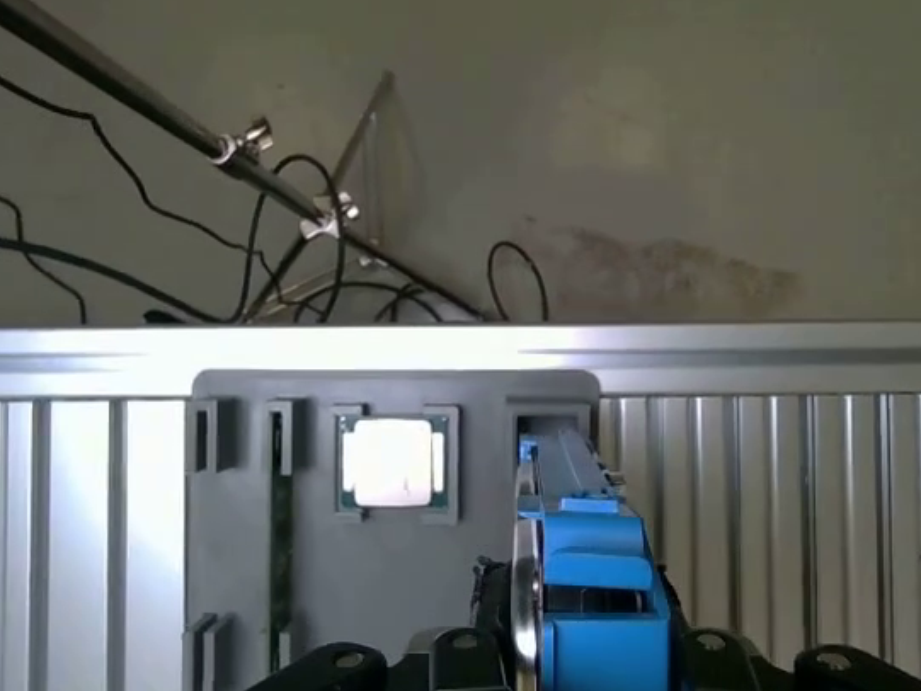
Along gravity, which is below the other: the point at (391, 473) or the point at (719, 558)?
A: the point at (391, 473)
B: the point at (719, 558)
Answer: B
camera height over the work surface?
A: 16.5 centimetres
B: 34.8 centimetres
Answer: B
